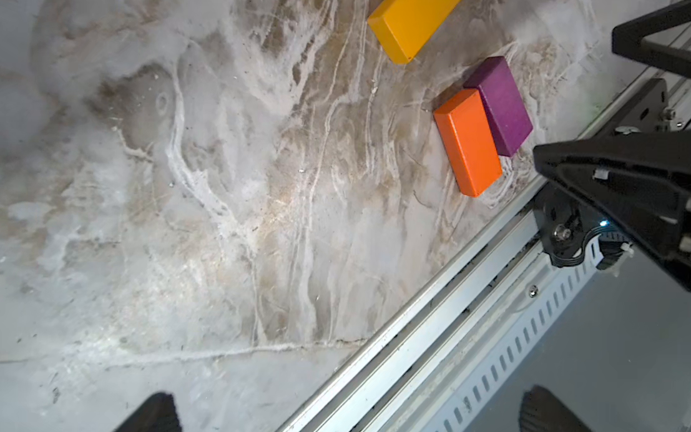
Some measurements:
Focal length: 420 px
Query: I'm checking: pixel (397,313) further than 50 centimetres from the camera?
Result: Nope
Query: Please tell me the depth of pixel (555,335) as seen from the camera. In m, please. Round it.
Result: Estimated at 0.39 metres.
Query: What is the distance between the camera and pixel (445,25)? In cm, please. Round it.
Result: Pixel (445,25) sits about 25 centimetres away.
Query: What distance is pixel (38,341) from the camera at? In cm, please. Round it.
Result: Estimated at 18 centimetres.
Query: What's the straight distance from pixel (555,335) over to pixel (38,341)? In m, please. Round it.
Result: They're about 0.38 metres apart.
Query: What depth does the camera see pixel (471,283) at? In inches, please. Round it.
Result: It's about 12 inches away.
